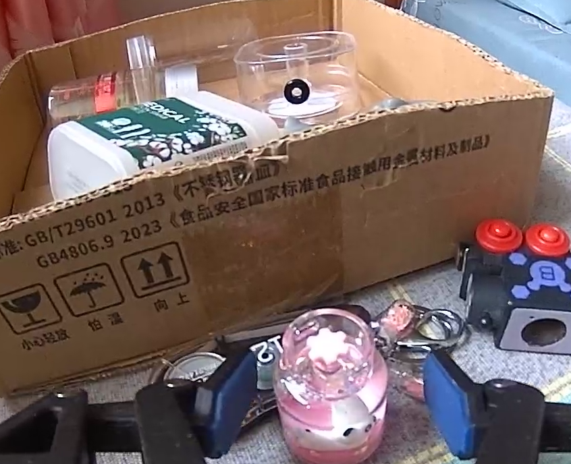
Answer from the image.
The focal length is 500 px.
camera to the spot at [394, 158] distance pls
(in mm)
169 mm

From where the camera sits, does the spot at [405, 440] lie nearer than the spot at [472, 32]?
yes

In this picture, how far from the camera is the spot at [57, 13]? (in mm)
601 mm

